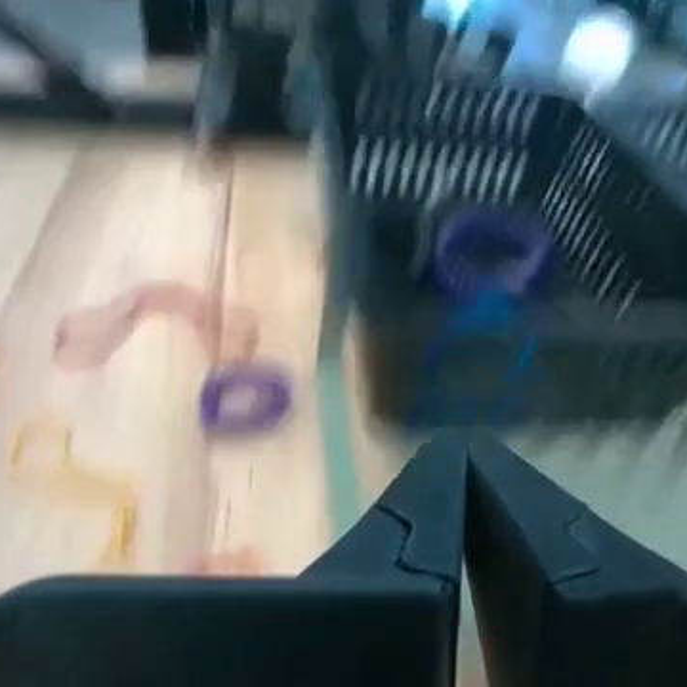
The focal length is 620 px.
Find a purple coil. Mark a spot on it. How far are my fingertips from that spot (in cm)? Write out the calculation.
Where the fingertips would meet: pixel (470, 451), depth ≈ 10.9 cm
Purple coil: pixel (485, 229), depth ≈ 24.1 cm
Forward = object depth - fingertip depth = 24.1 - 10.9 = 13.2 cm
Right of the fingertips ≈ 1.9 cm
Down from the fingertips ≈ -6.4 cm
Total distance = √(forward² + right² + down²) = √(13.2² + 1.9² + (-6.4)²) = 14.8 cm
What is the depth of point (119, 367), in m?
0.38
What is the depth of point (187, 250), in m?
0.47
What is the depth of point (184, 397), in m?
0.36
